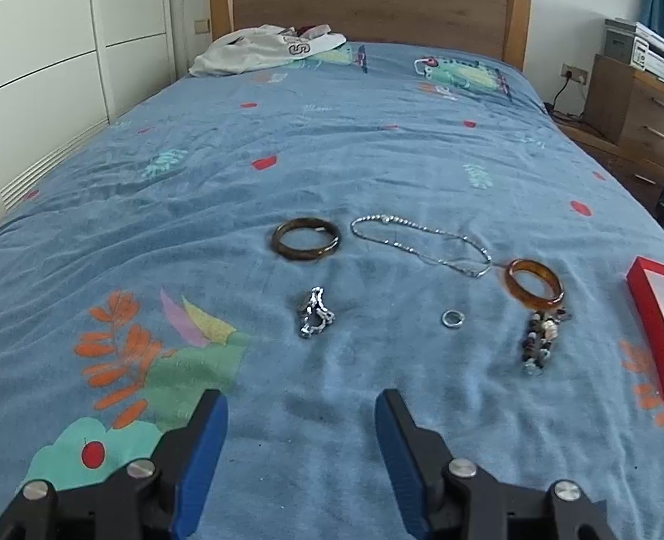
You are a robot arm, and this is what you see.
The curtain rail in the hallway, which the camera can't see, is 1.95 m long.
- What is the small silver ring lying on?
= The blue bed cover
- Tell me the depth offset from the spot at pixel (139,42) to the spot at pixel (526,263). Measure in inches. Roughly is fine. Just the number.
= -38
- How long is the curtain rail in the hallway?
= 1.95 m
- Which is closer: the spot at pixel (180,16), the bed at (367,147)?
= bed at (367,147)
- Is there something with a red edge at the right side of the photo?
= Yes, part of a red-edged object can be seen at the right side.
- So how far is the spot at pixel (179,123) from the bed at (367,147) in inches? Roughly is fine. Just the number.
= 18
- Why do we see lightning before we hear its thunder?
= Light travels through air much faster than sound does.
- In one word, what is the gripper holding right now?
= Nothing
